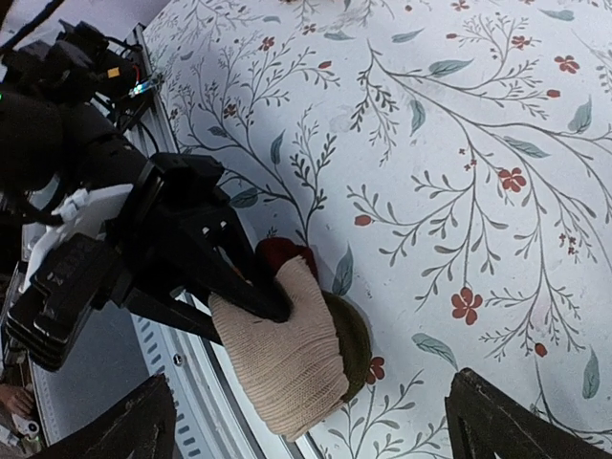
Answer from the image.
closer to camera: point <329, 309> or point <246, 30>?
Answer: Point <329, 309>.
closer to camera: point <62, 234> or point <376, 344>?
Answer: Point <62, 234>.
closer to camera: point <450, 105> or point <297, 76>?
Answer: Point <450, 105>.
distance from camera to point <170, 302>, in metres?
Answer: 0.162 m.
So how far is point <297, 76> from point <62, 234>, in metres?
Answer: 0.212 m.
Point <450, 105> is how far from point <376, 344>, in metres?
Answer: 0.151 m.
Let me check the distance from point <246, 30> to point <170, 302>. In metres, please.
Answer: 0.288 m.
